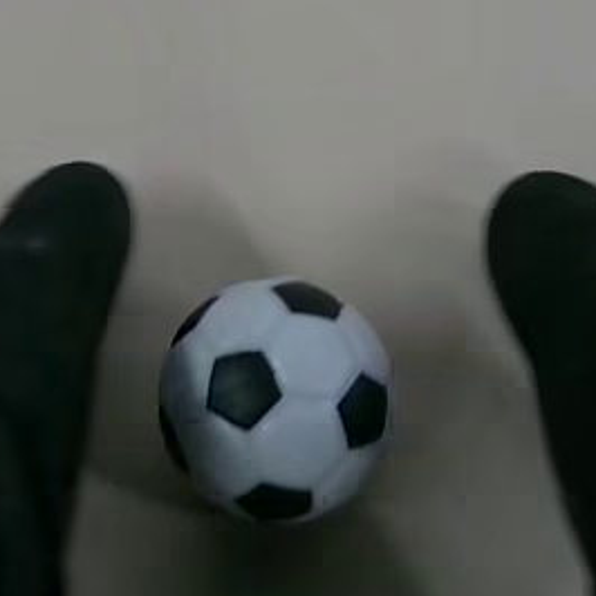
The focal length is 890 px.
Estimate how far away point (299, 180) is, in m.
0.112
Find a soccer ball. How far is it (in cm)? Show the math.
Position in the image: (272, 402)
Opposite edges: (274, 281), (274, 520)
Apparent span = 520 - 281 = 239 px
Real span ≈ 2.4 cm
Depth = focal length * real span / apparent span = 890 * 2.4 / 239 = 8.9 cm
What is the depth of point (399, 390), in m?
0.096
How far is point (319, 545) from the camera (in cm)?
8.6
